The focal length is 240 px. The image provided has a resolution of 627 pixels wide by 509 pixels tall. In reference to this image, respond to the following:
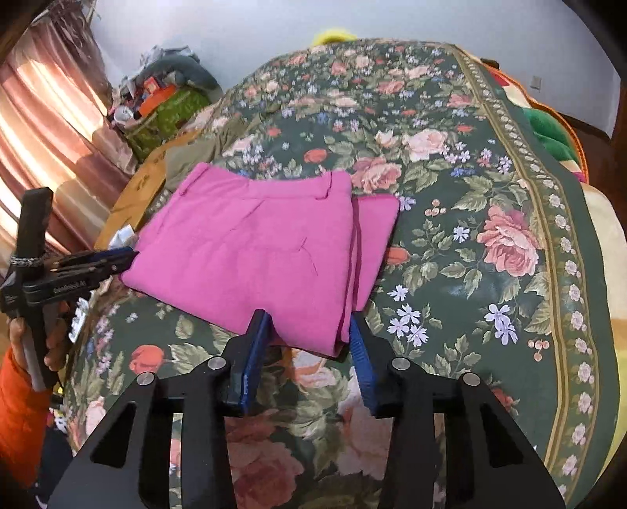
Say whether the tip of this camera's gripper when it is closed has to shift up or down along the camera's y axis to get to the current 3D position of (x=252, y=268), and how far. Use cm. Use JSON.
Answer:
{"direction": "up", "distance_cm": 3.1}

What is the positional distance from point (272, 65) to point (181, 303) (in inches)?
30.29

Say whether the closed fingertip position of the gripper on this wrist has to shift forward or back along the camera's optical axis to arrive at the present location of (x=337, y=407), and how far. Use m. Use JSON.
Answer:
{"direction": "back", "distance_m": 0.031}

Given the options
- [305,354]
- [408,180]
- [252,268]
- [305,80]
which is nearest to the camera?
[305,354]

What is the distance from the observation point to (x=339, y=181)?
0.21 metres

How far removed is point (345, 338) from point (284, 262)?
0.06 metres

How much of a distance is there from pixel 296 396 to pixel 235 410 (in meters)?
0.04

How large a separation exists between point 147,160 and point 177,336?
3.354 ft

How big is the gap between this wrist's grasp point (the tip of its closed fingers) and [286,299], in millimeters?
19

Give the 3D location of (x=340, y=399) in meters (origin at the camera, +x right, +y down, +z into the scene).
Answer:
(0.016, 0.067, 0.102)

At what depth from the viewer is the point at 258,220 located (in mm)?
186

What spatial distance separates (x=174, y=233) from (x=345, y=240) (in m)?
0.16

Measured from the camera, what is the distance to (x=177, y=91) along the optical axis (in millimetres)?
1158

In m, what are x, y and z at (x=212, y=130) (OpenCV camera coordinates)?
(-0.251, -0.345, 0.547)

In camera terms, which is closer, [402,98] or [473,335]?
[473,335]

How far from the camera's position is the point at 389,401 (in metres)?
0.06

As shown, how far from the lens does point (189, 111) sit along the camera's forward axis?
1.28 metres

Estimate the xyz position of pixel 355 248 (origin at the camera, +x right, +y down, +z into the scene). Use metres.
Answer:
(0.031, -0.007, 0.152)

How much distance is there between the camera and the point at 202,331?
0.414 ft

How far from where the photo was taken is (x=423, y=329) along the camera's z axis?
124 mm

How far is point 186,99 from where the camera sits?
1.23 meters

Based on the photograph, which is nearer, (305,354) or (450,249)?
(305,354)

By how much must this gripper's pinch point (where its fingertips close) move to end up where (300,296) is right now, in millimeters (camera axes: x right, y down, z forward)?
(-4, -16, 2)

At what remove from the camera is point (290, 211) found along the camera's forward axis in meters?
0.19

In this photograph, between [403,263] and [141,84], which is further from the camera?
[141,84]

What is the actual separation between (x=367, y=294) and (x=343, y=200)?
0.264 feet

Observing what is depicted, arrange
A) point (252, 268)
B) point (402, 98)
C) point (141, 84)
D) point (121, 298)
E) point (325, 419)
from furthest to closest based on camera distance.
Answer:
point (141, 84), point (402, 98), point (121, 298), point (252, 268), point (325, 419)
